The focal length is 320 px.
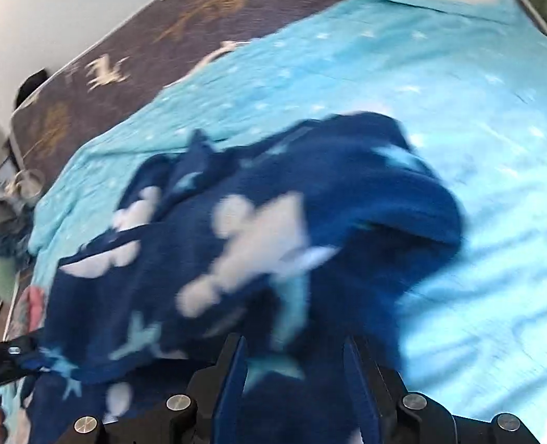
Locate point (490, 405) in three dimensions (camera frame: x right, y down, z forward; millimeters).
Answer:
(107, 88, 113)

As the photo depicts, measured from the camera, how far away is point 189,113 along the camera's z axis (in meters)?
0.712

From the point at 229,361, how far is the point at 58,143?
139.9 centimetres

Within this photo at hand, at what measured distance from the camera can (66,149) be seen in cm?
108.2

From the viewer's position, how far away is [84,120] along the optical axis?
104.0cm

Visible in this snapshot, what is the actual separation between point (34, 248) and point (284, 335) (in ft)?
3.866

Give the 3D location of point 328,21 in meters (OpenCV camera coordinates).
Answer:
(0.113, -0.463, 0.624)

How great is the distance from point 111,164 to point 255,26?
55.2 cm

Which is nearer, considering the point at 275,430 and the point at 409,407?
the point at 409,407

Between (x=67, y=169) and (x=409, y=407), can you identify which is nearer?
(x=409, y=407)

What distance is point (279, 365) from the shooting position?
156mm

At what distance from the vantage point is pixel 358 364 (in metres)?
0.088

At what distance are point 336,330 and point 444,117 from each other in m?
0.254

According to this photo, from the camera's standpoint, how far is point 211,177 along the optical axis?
301 mm

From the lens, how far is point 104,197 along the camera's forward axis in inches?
31.31

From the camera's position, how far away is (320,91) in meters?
0.587

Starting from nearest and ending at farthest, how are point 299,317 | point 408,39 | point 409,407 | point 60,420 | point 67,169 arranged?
point 409,407
point 299,317
point 60,420
point 408,39
point 67,169

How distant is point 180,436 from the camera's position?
0.207ft

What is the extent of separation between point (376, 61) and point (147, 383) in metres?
0.639

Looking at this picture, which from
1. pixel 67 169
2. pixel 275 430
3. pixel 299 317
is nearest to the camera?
pixel 275 430

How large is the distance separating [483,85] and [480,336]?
0.330 metres

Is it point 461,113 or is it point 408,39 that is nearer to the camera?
point 461,113

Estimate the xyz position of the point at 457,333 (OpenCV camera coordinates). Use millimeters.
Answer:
(100, 59, 146)
